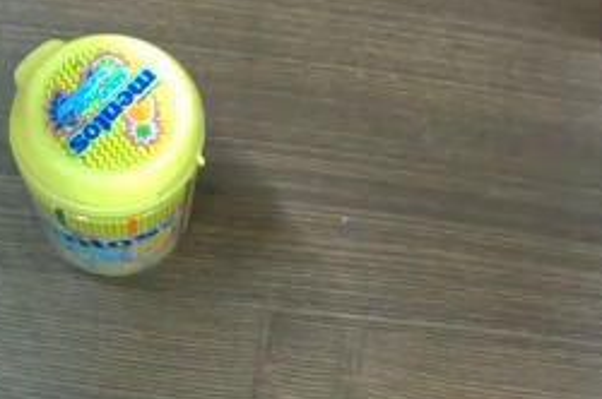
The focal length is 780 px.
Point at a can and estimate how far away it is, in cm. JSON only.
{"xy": [104, 106], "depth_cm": 22.1}
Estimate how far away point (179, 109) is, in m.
0.225
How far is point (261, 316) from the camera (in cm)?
30.6
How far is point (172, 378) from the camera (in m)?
0.296
